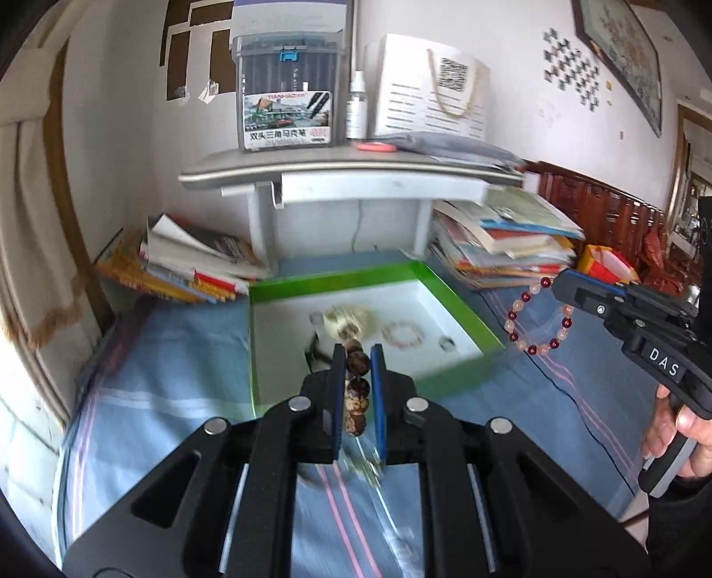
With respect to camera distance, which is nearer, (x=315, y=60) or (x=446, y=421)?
(x=446, y=421)

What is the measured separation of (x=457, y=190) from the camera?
29.5cm

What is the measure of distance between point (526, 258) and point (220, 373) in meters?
0.547

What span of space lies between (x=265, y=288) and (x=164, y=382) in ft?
0.653

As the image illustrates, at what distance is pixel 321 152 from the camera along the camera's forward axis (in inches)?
12.00

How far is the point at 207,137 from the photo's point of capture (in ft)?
1.336

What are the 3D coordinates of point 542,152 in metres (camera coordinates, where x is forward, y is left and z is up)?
(0.630, -0.577, 0.402)

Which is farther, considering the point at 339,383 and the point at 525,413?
the point at 525,413

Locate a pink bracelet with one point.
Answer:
(402,334)

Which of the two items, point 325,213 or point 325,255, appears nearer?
point 325,213

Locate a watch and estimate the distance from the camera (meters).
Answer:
[347, 322], 0.359 meters

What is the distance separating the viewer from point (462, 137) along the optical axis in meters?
0.340

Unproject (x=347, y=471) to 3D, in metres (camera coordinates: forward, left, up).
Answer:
(0.224, 0.008, -0.187)

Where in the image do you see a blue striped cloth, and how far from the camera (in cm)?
(169, 355), 32.0 cm

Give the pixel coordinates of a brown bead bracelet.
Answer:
(357, 391)

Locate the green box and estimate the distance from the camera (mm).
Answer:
[463,320], 349 mm

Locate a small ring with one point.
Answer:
(446, 342)

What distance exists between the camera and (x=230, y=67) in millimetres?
347

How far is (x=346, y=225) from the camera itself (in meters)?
0.599

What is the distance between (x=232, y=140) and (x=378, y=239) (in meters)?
0.391

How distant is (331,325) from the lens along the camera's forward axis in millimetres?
365

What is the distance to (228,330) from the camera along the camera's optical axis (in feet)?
1.240

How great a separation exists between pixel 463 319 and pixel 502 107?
1.914 feet
